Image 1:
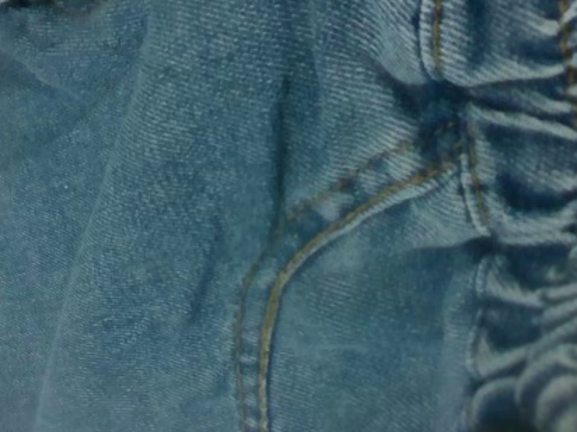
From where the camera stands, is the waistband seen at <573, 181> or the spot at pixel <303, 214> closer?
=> the waistband seen at <573, 181>
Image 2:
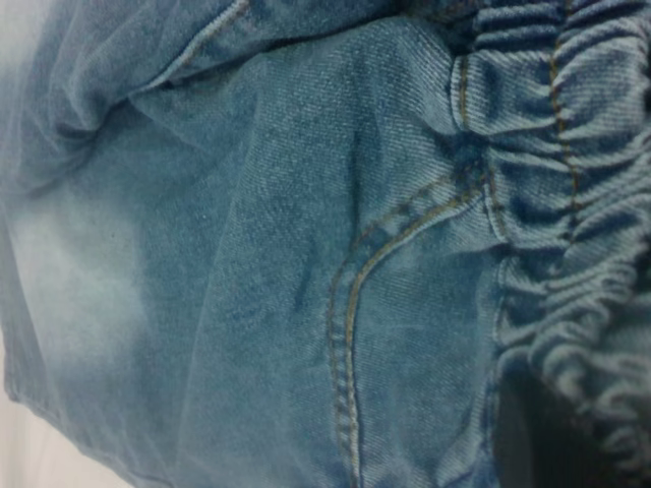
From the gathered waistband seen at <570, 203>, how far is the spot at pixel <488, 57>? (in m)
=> 0.036 m
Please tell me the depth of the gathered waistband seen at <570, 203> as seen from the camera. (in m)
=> 0.133 m
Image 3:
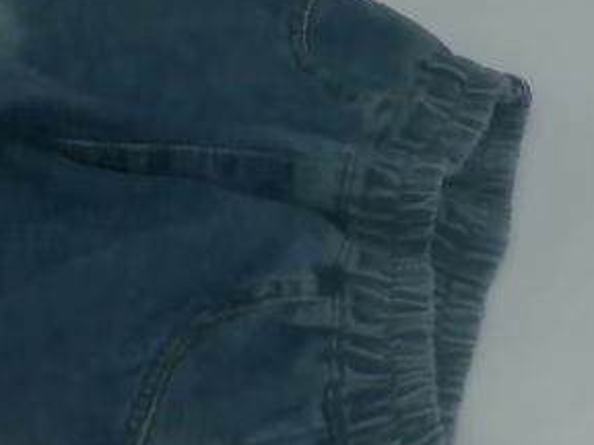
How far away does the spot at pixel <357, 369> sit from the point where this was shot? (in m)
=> 0.498 m
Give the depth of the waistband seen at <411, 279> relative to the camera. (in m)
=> 0.527 m
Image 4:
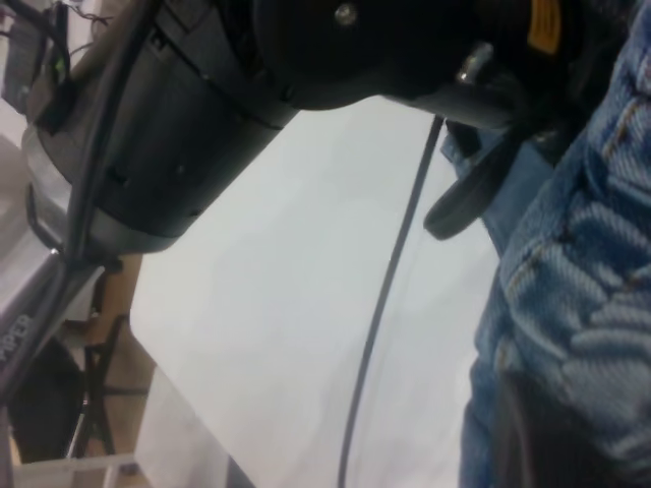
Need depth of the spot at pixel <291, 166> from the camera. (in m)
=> 0.586 m
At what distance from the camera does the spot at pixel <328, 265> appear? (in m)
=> 0.532 m
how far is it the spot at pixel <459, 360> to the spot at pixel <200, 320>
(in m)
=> 0.370 m
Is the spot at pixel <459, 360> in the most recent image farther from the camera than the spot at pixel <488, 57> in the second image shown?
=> yes
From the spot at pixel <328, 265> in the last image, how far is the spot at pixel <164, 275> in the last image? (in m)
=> 0.328 m
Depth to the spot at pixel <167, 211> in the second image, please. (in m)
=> 0.264 m
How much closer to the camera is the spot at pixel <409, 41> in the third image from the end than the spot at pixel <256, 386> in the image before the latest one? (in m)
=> 0.342 m
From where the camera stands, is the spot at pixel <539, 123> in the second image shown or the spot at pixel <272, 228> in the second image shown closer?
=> the spot at pixel <539, 123> in the second image shown
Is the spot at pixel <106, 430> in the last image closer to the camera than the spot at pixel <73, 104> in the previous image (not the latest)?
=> no
